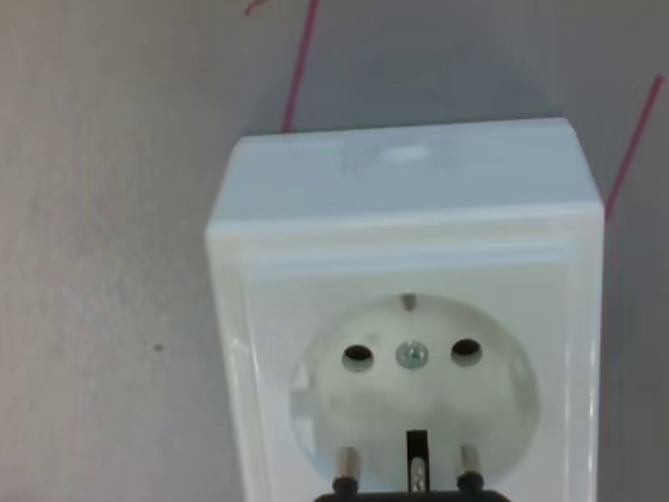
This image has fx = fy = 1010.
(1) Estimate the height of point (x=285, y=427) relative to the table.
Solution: Its height is 0.050m.
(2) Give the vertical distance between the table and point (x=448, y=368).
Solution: It's 0.035m up.
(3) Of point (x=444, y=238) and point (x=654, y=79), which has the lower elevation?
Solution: Point (x=654, y=79) is lower.
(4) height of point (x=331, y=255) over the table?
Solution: Its height is 0.048m.
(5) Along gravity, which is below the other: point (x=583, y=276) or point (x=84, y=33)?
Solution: Point (x=84, y=33) is lower.
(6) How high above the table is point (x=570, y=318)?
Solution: It's 0.050m up.
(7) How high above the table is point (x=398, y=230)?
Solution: It's 0.047m up.
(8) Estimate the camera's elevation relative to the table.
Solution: The camera is at 0.186m.
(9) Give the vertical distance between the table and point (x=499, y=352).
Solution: Its height is 0.039m.
